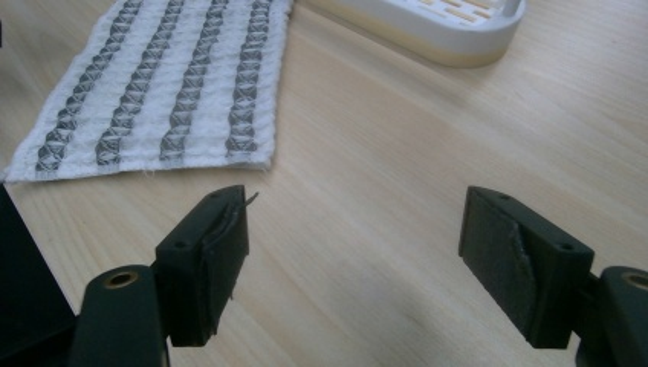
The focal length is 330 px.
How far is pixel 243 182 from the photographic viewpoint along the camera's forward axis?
16.8 cm

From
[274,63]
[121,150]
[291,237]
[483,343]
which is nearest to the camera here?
[483,343]

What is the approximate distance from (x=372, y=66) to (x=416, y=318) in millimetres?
150

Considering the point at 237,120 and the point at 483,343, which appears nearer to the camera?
the point at 483,343

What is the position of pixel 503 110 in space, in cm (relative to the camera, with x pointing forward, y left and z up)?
(18.5, -10.1, 4.0)

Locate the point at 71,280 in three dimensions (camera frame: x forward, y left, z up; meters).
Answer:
(0.144, 0.111, -0.043)

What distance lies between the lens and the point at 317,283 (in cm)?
13.9

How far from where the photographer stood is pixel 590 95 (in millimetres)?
187

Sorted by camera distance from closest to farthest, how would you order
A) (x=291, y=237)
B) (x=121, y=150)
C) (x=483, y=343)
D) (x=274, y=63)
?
(x=483, y=343) → (x=291, y=237) → (x=121, y=150) → (x=274, y=63)

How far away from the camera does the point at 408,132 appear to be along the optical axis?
180 mm

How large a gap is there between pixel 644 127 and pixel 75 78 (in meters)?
0.329

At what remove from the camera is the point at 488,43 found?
0.190 meters

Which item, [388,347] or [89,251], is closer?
[388,347]

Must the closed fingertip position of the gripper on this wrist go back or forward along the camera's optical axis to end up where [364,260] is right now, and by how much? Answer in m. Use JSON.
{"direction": "forward", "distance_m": 0.031}

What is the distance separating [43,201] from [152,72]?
3.76 inches

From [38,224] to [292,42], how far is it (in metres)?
0.179

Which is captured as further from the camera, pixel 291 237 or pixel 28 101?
pixel 28 101

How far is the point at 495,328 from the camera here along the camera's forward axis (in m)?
0.126

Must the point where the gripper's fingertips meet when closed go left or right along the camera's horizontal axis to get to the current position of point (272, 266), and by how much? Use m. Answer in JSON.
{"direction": "left", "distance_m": 0.031}

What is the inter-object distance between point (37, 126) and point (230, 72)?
112 millimetres

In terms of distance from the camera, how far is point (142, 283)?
62 millimetres

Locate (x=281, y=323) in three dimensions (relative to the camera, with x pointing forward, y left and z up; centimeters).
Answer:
(13.1, 1.6, -5.5)

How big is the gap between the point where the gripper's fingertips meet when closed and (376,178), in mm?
57

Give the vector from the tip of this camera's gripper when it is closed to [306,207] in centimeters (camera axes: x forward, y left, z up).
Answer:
(4.6, 1.7, -0.5)

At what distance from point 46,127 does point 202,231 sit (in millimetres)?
178

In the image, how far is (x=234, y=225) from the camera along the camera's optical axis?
0.264ft

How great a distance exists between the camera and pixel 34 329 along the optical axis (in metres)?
0.132
